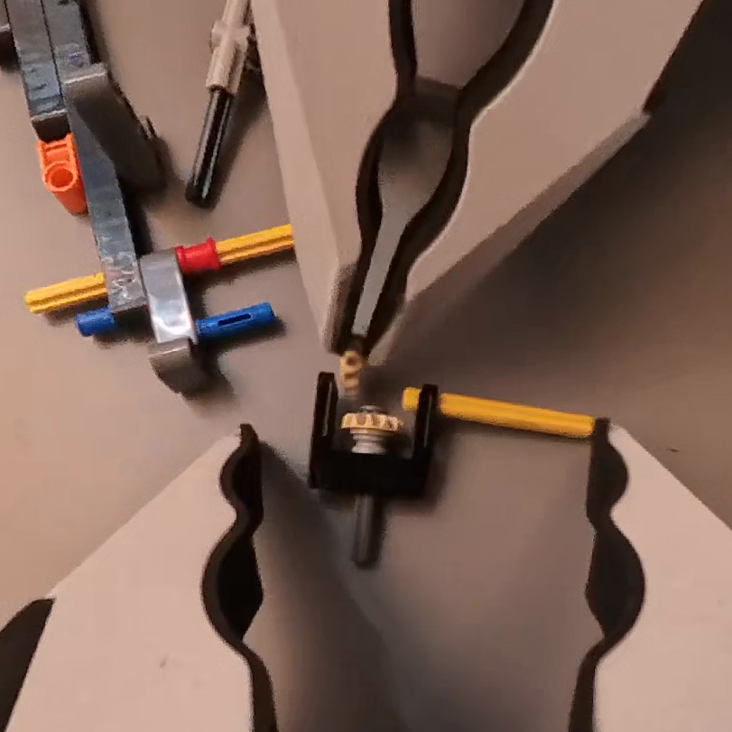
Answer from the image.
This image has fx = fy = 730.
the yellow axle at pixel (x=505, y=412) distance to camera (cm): 15
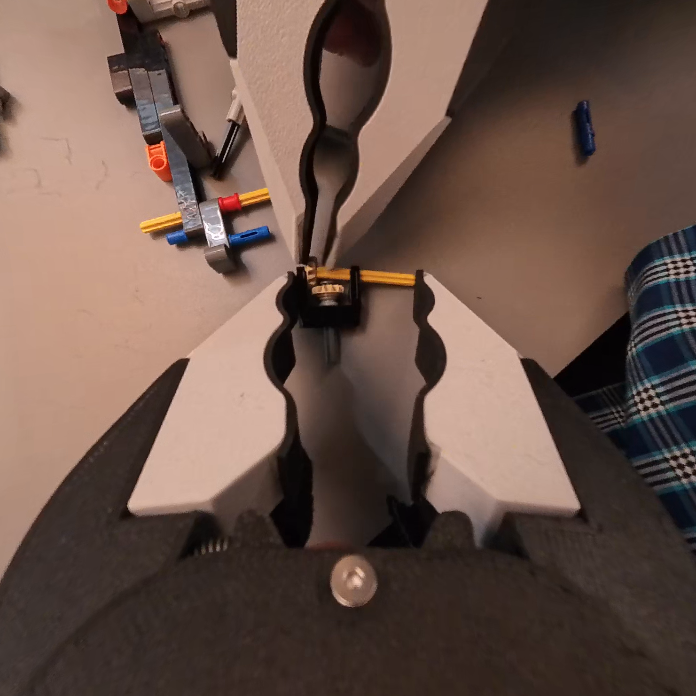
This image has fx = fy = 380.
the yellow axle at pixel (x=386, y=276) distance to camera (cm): 15
